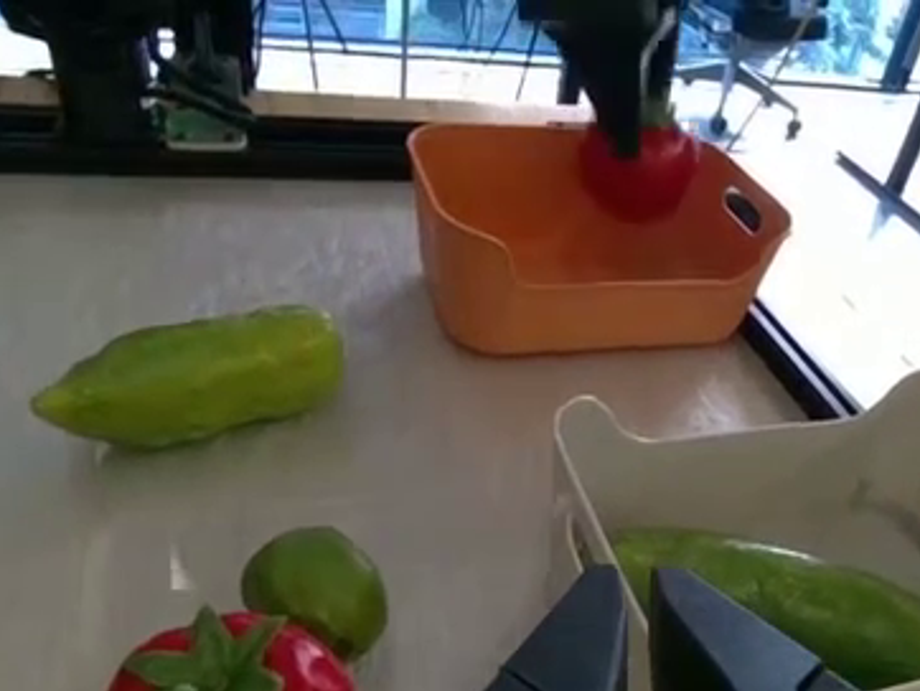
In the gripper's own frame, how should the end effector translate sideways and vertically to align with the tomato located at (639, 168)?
Shift 3 centimeters to the right and 5 centimeters up.
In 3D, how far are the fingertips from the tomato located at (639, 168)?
About 42 centimeters straight-line.
